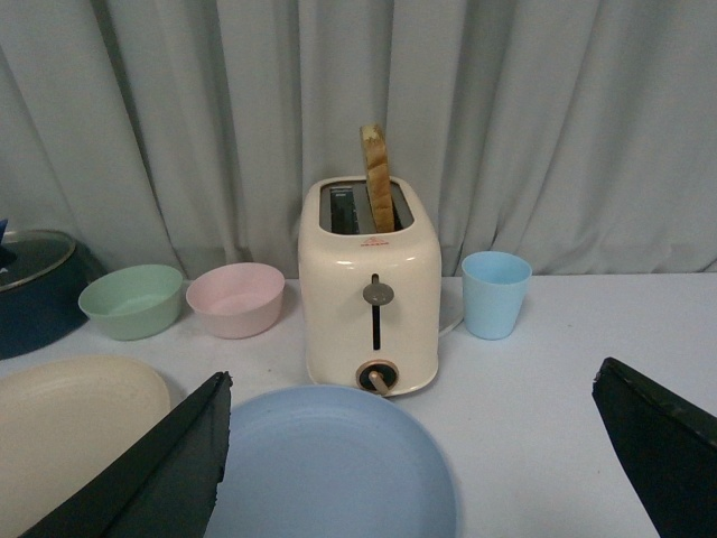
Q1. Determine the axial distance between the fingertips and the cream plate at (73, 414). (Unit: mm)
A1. 223 mm.

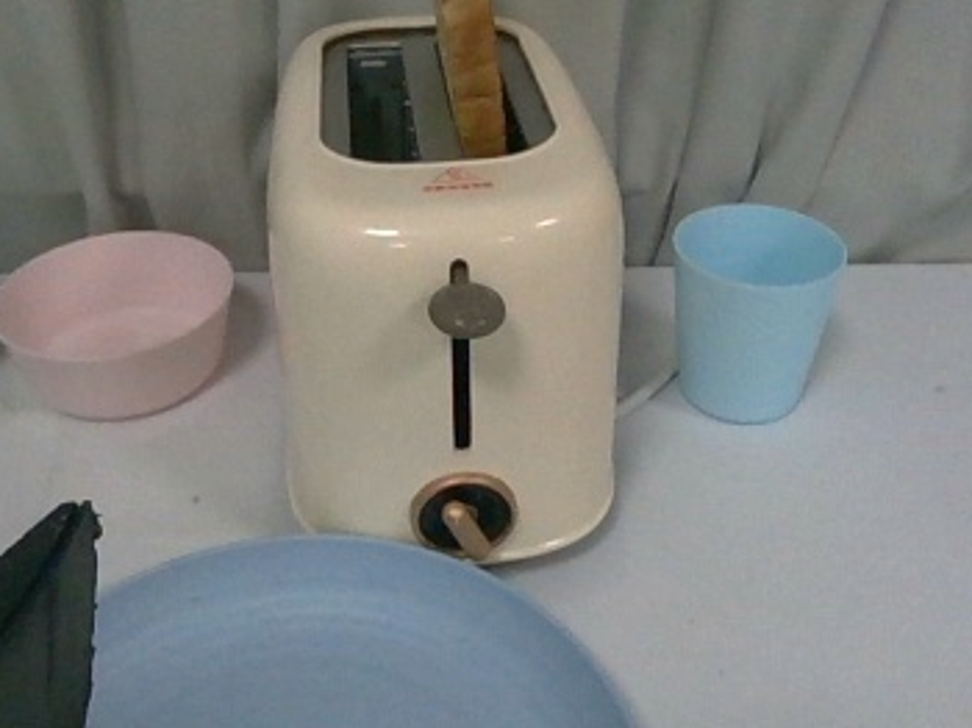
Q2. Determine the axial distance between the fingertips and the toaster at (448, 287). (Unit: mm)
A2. 226 mm.

